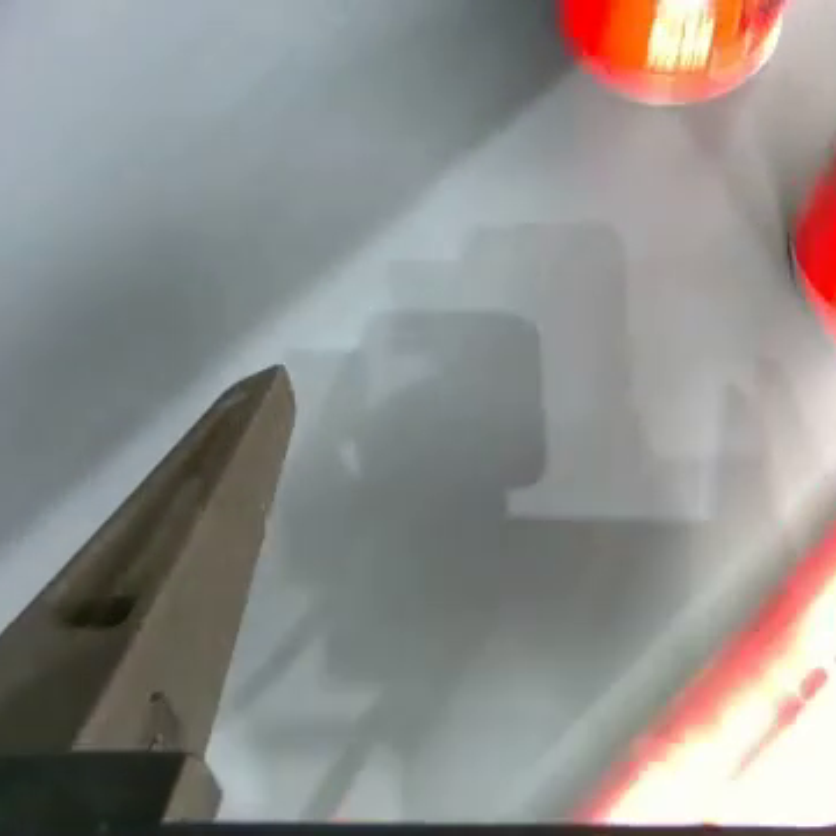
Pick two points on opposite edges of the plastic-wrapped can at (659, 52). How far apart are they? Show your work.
Real size ≈ 5.7 cm
Endpoints: (577, 52), (772, 52)
Size in pixels = 772 − 577 = 195 px
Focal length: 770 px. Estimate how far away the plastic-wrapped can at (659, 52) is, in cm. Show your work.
Distance from the camera = focal length × real size ÷ size in pixels = 770 × 5.7 ÷ 195 = 22.5 cm
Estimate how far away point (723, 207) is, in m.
0.216
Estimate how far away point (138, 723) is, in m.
0.074
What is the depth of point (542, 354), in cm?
20.6
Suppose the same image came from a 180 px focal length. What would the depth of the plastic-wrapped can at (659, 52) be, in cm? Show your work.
Distance from the camera = focal length × real size ÷ size in pixels = 180 × 5.7 ÷ 195 = 5.3 cm
